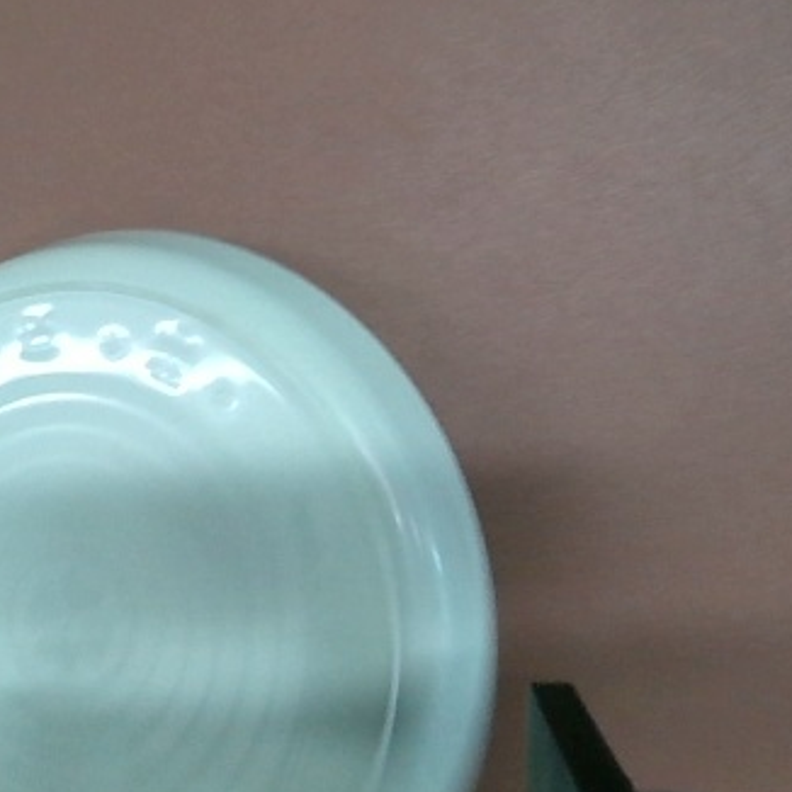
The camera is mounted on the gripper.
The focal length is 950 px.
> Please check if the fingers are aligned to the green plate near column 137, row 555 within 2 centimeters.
No
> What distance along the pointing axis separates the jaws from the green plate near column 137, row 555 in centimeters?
The forward offset of the green plate near column 137, row 555 from the gripper's fingertips along the approach axis is 5.6 centimeters.
